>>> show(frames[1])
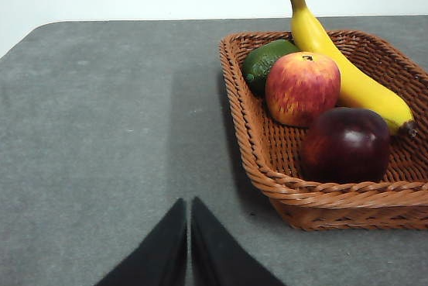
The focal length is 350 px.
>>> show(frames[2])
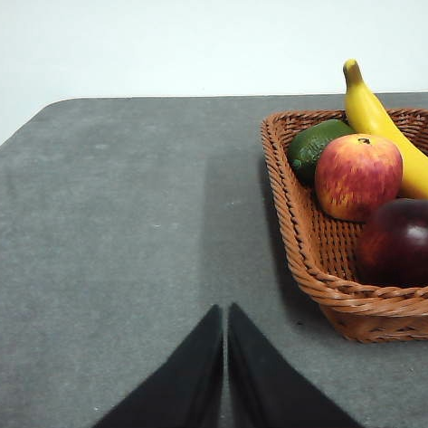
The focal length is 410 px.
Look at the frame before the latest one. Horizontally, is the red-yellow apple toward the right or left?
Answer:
right
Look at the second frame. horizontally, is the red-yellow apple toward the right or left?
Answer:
right
